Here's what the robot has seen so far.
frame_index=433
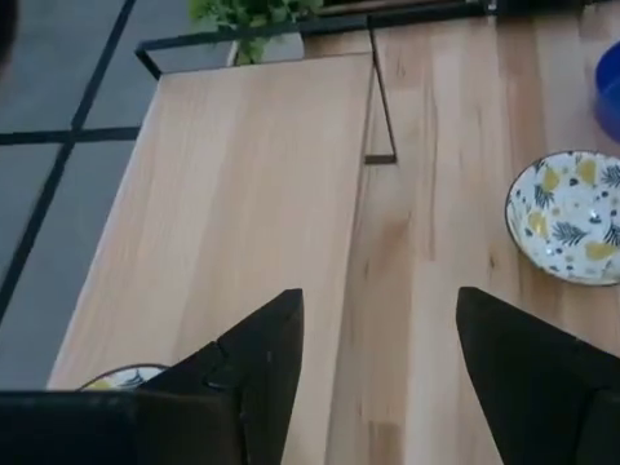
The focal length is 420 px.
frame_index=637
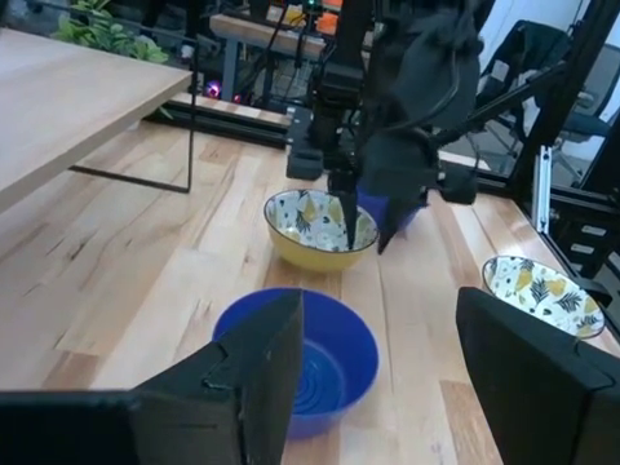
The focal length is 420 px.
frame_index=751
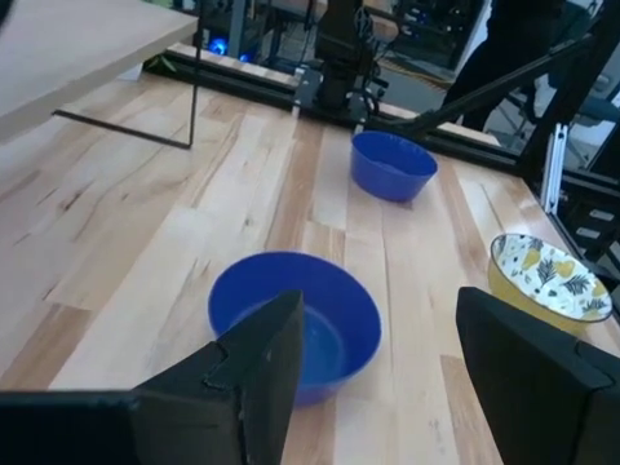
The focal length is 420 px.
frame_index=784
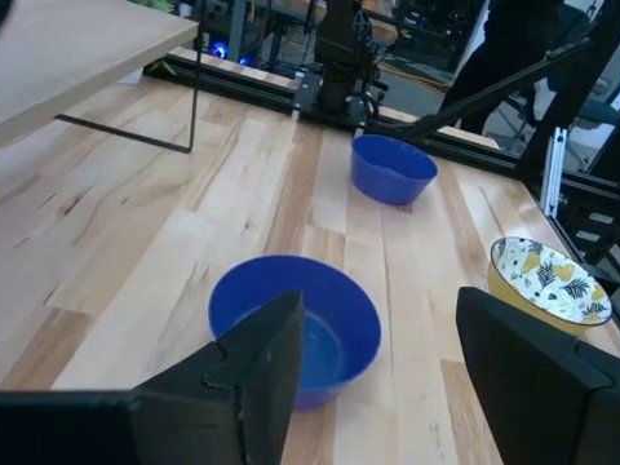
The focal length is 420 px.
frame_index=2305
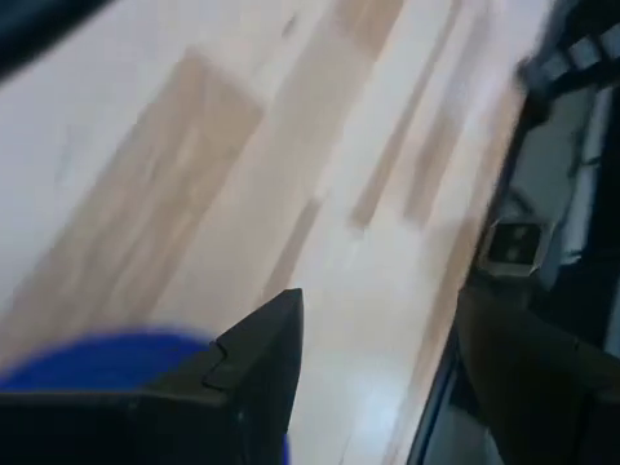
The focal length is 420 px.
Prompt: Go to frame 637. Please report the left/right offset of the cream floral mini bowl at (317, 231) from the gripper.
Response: Left: 0.046 metres.

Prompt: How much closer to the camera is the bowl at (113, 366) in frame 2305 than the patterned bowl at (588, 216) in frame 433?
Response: 0.212 metres.

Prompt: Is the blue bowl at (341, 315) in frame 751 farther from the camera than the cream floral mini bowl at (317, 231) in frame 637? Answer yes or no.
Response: No.

